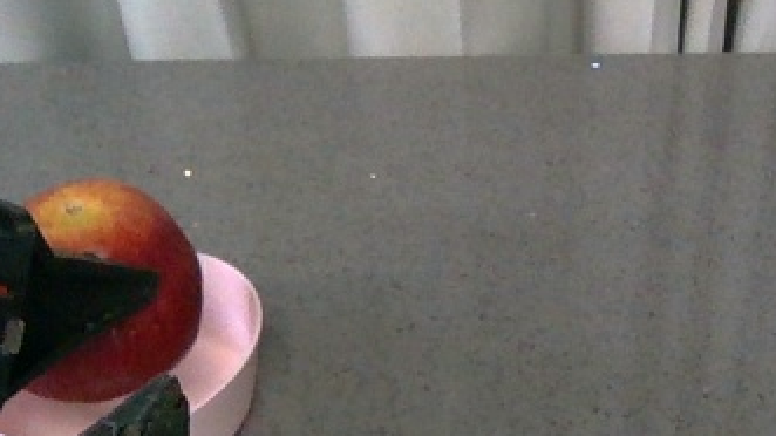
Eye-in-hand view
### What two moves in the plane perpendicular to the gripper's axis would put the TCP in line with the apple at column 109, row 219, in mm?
158 mm to the left, then 118 mm down

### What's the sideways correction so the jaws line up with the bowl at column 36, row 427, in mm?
199 mm to the left

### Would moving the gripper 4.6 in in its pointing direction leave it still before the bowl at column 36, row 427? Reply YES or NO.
YES

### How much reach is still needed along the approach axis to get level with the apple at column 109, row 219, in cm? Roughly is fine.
Approx. 23 cm

